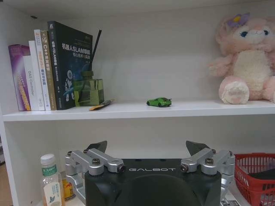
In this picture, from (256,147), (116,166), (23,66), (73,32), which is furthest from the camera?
(256,147)

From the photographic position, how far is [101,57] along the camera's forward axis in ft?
2.173

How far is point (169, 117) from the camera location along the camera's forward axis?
0.670 meters

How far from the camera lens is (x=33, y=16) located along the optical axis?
60.6 centimetres

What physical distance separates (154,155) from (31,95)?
502 millimetres

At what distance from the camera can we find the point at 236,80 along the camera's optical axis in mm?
447

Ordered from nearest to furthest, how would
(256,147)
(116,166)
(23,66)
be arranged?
(116,166)
(23,66)
(256,147)

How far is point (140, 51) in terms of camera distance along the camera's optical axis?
64.2cm

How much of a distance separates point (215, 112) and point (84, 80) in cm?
41.0

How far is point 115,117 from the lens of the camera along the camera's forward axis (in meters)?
0.445

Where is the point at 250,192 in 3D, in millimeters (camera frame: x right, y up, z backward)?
(352, -270, -519)

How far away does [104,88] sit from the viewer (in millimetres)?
682

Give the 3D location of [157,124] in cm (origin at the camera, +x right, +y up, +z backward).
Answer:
(7.8, -7.8, -68.0)

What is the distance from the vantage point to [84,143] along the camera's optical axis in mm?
732

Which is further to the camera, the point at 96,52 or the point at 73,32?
the point at 96,52

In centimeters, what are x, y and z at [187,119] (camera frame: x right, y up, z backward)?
(19.7, -5.4, -66.5)

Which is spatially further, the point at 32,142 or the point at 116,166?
the point at 32,142

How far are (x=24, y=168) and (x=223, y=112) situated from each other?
63.2 centimetres

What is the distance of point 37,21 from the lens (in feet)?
2.077

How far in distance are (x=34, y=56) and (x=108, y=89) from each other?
274mm

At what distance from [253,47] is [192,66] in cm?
19.3

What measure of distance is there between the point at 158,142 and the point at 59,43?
504 mm
